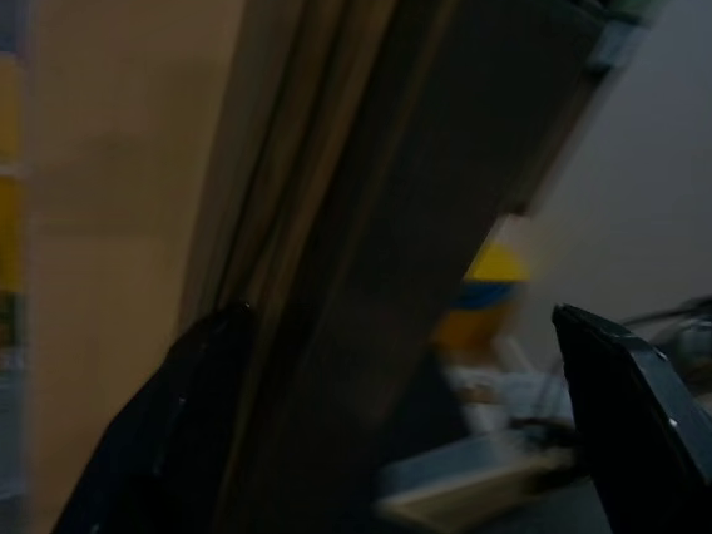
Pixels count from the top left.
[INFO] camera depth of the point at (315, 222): 10 centimeters.
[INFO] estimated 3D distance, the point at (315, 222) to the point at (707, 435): 7 centimeters.
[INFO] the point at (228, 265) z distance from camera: 10 centimeters.
